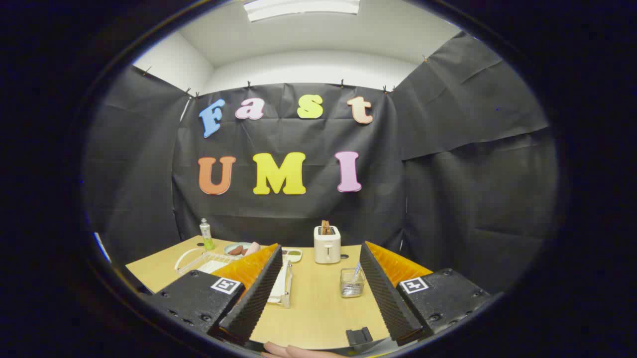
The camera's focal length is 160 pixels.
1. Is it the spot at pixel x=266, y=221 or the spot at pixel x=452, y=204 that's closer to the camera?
the spot at pixel x=452, y=204
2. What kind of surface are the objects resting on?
They are resting on a light wood-coloured table.
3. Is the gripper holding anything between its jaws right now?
No, nothing
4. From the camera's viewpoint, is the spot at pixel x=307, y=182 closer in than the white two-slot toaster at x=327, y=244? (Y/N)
N
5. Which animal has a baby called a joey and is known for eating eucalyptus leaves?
The koala
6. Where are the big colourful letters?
They are on the black curtain behind the table.
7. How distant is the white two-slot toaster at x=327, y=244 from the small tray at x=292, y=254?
0.217 m
